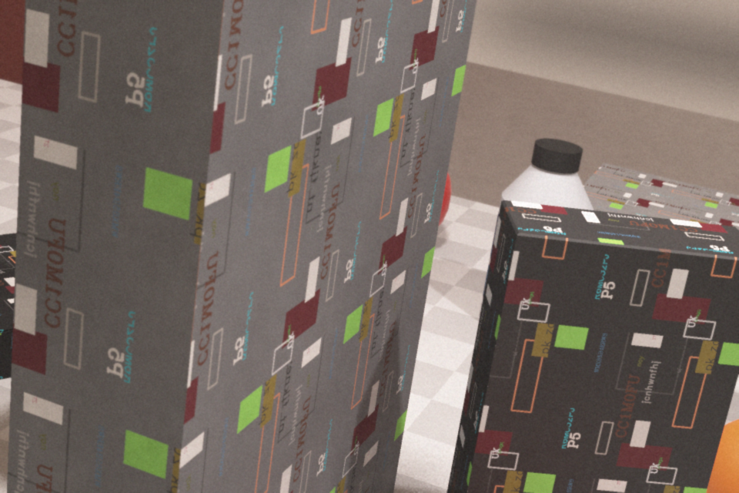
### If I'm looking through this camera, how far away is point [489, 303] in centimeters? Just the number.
47.2

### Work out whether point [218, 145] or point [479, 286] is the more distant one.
point [479, 286]

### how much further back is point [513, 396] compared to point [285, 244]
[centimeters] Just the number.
7.5

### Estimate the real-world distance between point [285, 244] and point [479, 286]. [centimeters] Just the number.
48.1

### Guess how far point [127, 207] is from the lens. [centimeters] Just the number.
33.9

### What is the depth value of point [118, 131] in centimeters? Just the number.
33.3

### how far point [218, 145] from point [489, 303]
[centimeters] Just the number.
17.6

